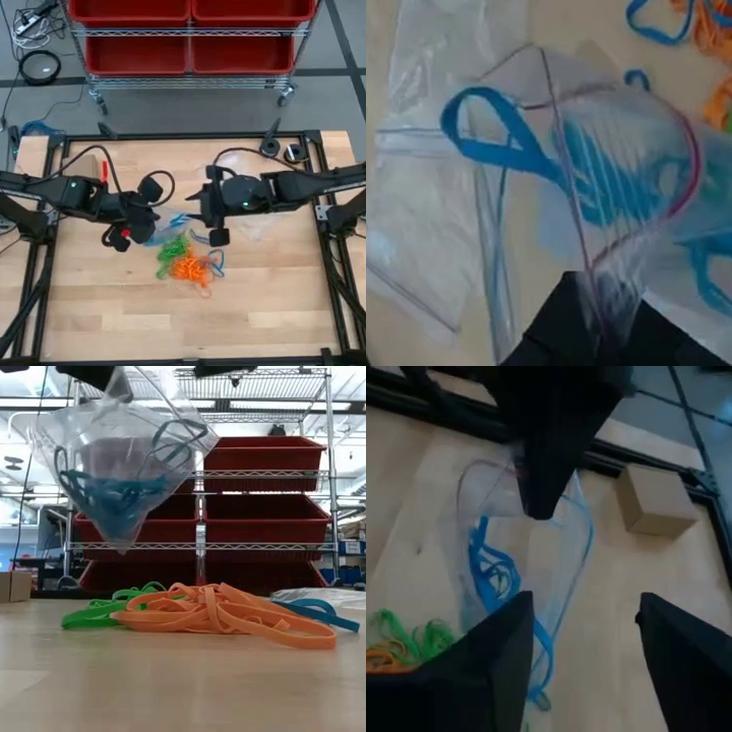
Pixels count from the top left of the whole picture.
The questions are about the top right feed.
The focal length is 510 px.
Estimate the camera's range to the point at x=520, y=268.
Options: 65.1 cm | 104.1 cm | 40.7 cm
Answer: 40.7 cm
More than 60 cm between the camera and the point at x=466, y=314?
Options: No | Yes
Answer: No
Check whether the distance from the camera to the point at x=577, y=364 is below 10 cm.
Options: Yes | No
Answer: Yes
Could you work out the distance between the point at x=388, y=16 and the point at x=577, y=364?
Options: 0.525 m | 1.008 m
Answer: 0.525 m
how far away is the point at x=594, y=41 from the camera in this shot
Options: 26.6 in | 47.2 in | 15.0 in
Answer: 15.0 in
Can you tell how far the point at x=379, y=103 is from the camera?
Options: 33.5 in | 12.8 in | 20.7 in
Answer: 20.7 in
